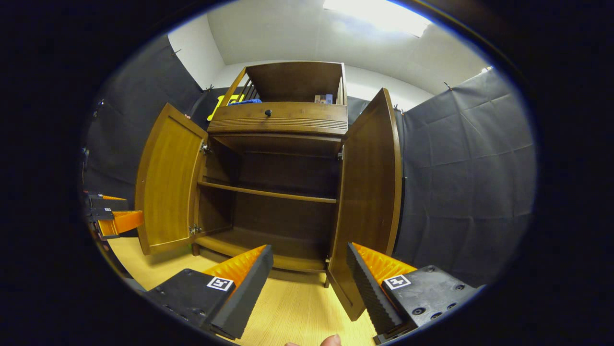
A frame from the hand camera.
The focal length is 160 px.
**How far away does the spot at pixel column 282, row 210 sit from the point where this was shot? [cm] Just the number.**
82.5

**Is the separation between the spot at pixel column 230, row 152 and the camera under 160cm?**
Yes

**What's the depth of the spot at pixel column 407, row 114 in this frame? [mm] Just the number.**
1154

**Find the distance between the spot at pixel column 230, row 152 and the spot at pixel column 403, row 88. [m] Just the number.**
2.729

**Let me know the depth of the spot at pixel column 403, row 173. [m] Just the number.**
1.116

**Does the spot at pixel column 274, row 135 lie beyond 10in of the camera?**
Yes

